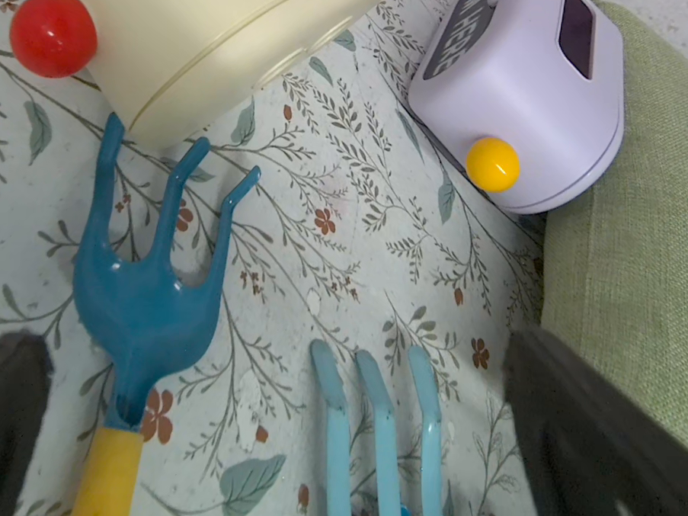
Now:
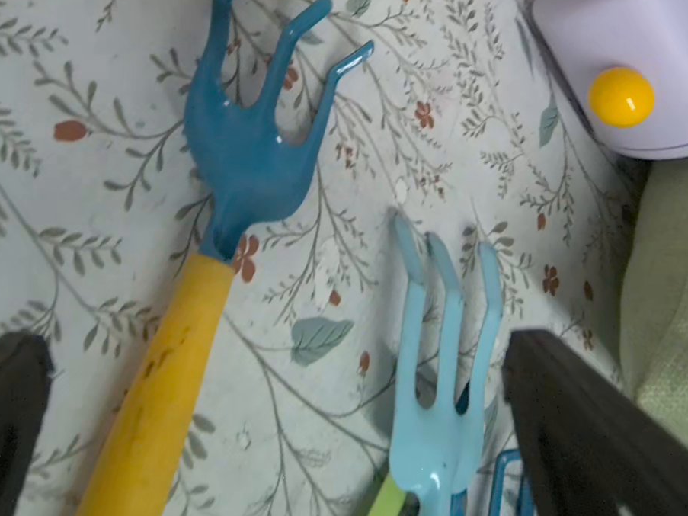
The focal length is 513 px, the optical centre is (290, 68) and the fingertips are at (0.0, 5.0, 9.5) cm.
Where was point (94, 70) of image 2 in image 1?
out of view
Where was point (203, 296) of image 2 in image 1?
[110, 473]
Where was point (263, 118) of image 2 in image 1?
[157, 268]
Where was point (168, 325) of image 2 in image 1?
out of view
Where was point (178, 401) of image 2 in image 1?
out of view
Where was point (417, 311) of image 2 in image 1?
[342, 433]
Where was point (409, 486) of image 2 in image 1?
out of view
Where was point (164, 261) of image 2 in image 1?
[72, 445]
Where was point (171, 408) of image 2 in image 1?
out of view
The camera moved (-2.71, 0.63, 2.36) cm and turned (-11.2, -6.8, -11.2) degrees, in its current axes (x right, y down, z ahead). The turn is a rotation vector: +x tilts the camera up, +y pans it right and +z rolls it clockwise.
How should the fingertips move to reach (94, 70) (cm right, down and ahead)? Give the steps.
Match in image 1: out of view, so can't triangulate
Depth by eye ≈ 18.3 cm
Right of the camera = (x - centre x) * depth / focal length = (94 - 290) * 18.3 / 513 = -7.0 cm
Down from the camera = (y - centre y) * depth / focal length = (70 - 68) * 18.3 / 513 = 0.1 cm
Offset = (right, down, depth) - fingertips = (-7.0, 0.1, 18.3) - (0.0, 5.0, 9.5) = (-7.0, -4.9, 8.8) cm
Would the fingertips close on that exact spot? no
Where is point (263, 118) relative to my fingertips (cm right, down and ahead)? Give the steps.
Match in image 1: (157, 268)
Lens distortion: small
Without the rotation = (157, 268) rotated by (11.2, 6.8, 11.2) degrees = (201, 135)
Shift in x = 201 - 263 = -62 px
Pixels from centre = 201 - 290 = -89 px
Depth = (focal length * move right - pixels from centre * move ahead) / shift = (513 * (-2.71) - (-89) * 2.36) / (-62) = (-1390.23 - (-210.04)) / (-62) = -1180.19 / (-62) = 19.0 cm
Right of the camera ≈ -1.0 cm
Down from the camera ≈ 1.7 cm
Offset = (right, down, depth) - fingertips = (-1.0, 1.7, 19.0) - (0.0, 5.0, 9.5) = (-1.0, -3.3, 9.5) cm
Would the fingertips close on that exact spot? no
